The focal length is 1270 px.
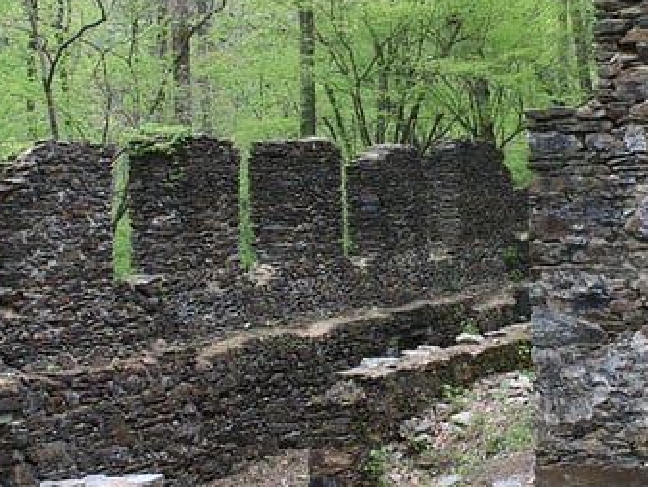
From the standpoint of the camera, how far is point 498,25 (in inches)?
849

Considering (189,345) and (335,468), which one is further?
(189,345)

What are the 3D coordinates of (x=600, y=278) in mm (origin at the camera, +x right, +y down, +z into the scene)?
(1599, 201, 7254)

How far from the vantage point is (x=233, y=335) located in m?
16.5

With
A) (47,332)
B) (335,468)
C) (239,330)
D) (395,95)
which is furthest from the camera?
(395,95)

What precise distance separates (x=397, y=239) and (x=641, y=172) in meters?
12.3

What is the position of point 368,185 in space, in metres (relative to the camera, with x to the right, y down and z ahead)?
(0.67, -0.87, 19.14)

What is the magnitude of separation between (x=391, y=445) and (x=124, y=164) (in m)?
13.6

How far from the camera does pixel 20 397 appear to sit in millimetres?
13385

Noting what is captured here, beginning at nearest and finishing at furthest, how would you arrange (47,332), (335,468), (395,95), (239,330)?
(335,468) < (47,332) < (239,330) < (395,95)

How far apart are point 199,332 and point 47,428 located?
2.80m

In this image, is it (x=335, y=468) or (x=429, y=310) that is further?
(x=429, y=310)

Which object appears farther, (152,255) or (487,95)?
(487,95)

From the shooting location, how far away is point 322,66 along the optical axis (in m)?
21.8

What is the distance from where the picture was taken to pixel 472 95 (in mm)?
22784

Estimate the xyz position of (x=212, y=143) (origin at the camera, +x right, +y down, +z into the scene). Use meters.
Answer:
(-1.41, -1.27, 16.13)

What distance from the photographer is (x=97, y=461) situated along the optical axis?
14293mm

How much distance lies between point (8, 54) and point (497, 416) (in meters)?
10.5

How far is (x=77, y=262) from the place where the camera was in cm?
1429

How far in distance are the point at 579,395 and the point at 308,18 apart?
47.4 ft

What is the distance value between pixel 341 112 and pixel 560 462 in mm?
17095

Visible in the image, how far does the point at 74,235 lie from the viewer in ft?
46.7

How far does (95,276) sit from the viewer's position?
14492mm
